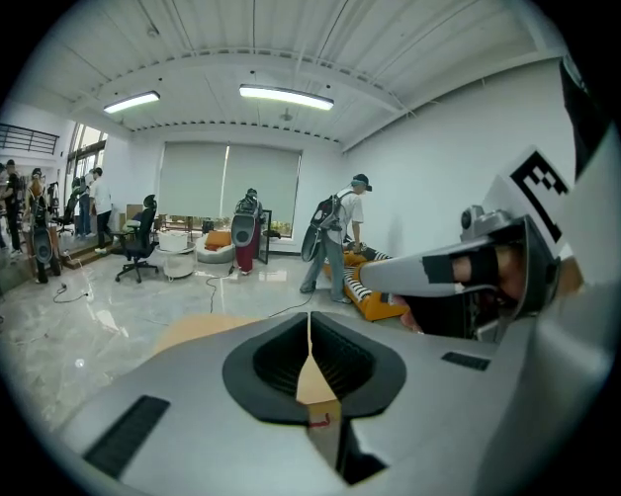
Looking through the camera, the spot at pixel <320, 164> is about 327 cm away.
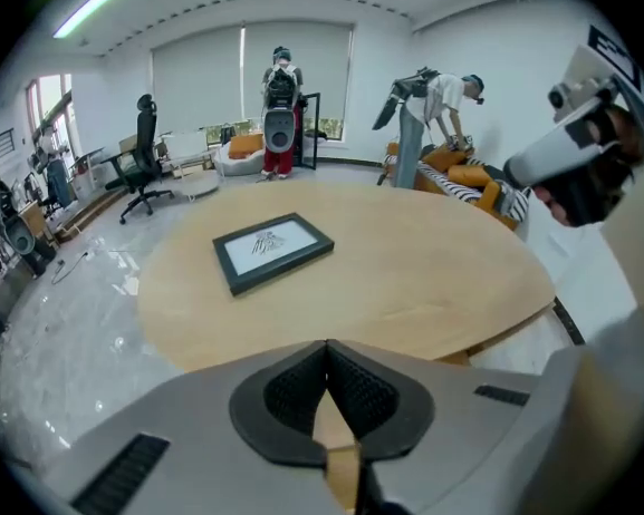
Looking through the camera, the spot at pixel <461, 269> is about 24 cm away.
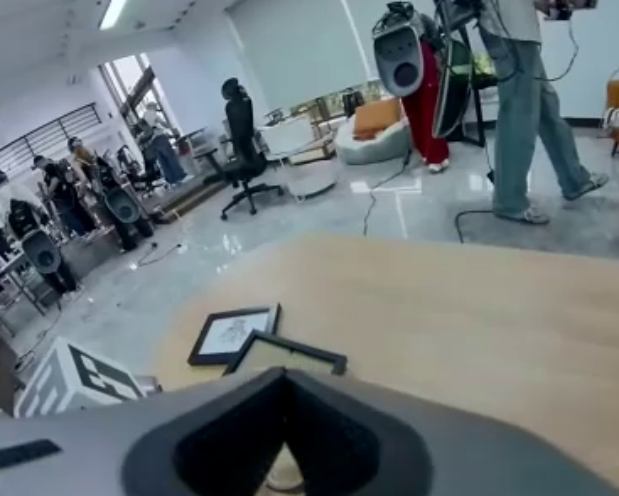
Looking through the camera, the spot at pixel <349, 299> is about 40 cm away.
